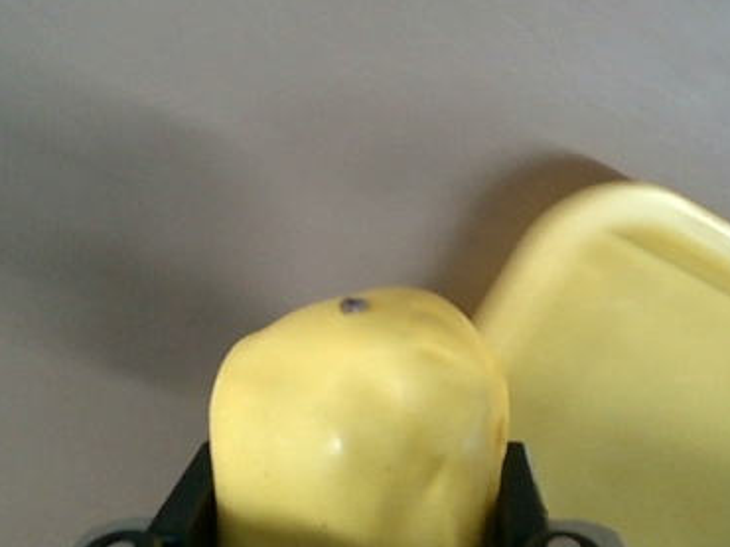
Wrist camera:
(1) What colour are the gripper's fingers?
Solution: The gripper's fingers are black.
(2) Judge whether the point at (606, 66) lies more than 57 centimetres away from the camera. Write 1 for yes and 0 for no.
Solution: 0
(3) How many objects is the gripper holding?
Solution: Just one.
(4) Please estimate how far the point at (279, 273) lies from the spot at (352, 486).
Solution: Somewhere around 13.3 centimetres.
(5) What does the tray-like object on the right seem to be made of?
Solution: It seems to be made of smooth plastic.
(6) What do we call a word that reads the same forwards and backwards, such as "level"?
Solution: A word that reads the same in both directions is called a palindrome.
